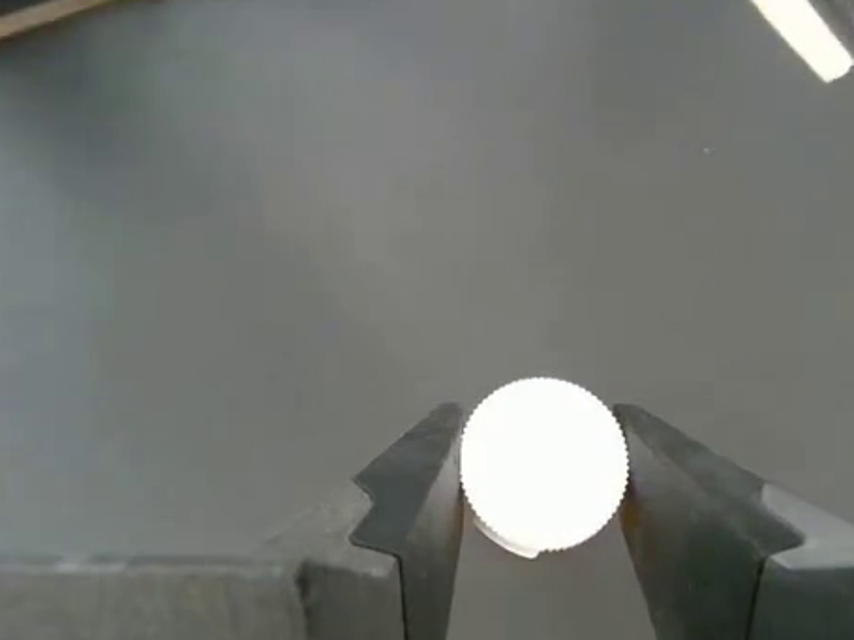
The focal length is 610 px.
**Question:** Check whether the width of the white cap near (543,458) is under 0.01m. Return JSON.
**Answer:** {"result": false}

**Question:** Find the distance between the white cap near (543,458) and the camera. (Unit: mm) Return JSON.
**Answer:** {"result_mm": 89}

